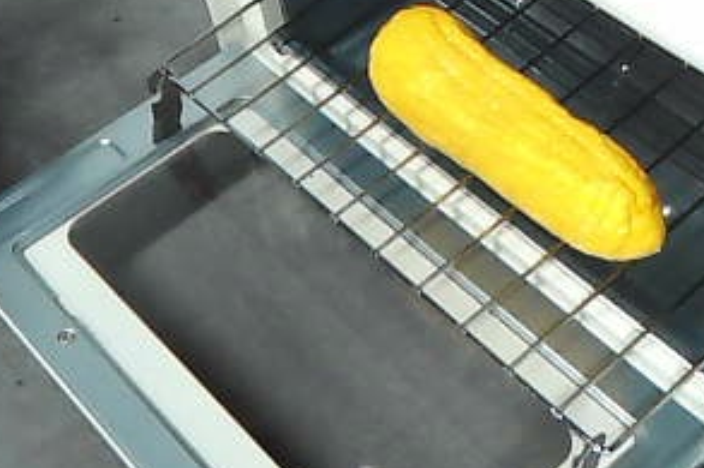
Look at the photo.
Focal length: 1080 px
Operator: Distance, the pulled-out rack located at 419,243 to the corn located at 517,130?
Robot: 9.2 centimeters.
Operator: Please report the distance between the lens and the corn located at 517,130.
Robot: 37.1 centimeters.
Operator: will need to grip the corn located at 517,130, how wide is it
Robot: 3.8 centimeters.
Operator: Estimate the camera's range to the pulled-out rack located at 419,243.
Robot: 45.3 centimeters.
